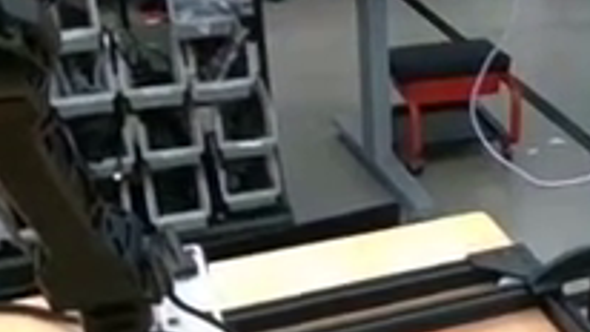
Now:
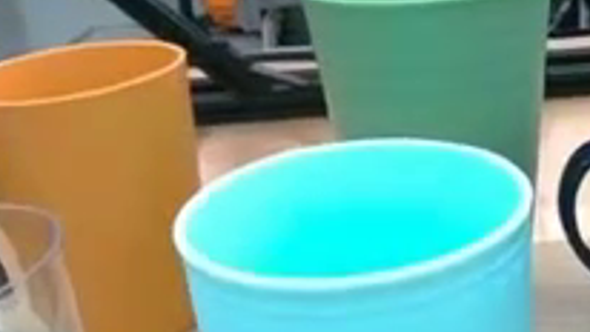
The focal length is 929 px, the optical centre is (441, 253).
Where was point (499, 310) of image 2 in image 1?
out of view
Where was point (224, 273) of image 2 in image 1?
out of view
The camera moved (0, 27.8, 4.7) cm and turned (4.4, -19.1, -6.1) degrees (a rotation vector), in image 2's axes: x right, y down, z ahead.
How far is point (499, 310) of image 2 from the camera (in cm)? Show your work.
Match in image 1: out of view, so can't triangulate
Estimated depth ≈ 20.7 cm
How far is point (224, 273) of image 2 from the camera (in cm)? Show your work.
Match in image 1: out of view, so can't triangulate
Estimated depth ≈ 19.4 cm
